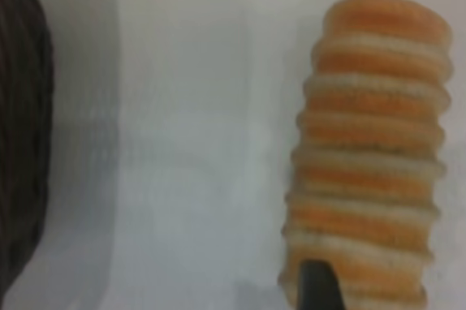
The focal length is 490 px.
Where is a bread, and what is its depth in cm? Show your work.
Pixel: (362, 211)
Opposite edges: (291, 157), (438, 177)
Span in the image = sqrt((438 - 291)^2 + (177 - 157)^2) = 148 px
Actual span ≈ 6.1 cm
Depth = focal length * actual span / span in the image = 490 * 6.1 / 148 = 20.2 cm
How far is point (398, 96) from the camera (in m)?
0.199
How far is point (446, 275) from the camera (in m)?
0.231
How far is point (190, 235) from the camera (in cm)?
24.4
